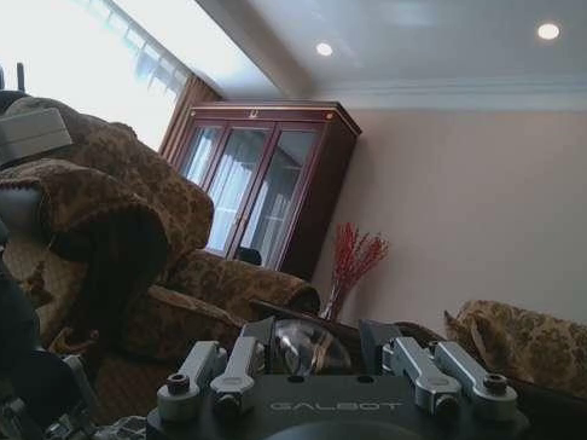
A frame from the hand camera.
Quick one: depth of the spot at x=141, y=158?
around 1.95 meters
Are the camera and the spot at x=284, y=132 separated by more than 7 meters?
no
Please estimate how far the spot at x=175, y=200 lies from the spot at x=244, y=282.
around 0.50 meters
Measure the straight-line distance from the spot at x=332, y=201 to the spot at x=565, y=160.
around 1.56 meters
